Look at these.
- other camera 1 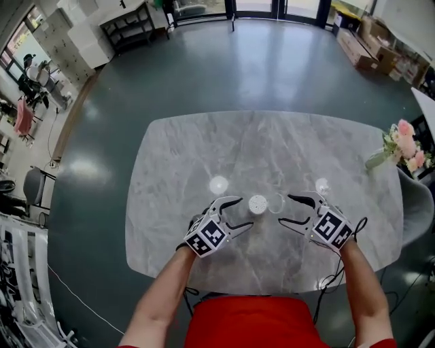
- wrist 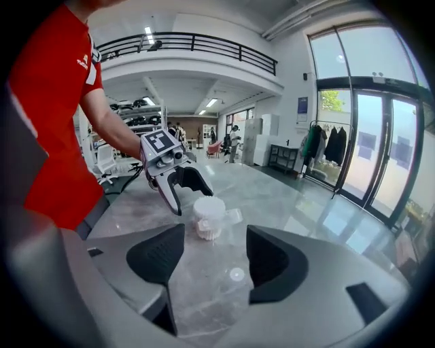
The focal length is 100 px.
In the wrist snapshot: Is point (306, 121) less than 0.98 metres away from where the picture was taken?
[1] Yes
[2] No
[2] No

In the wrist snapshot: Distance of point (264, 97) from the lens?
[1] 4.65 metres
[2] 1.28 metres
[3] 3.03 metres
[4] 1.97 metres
[3] 3.03 metres

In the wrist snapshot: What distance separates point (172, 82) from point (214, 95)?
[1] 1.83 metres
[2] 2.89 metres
[1] 1.83 metres

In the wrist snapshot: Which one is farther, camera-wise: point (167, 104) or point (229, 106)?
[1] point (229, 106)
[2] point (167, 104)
[1] point (229, 106)

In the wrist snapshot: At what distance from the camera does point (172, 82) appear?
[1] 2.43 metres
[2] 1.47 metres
[1] 2.43 metres

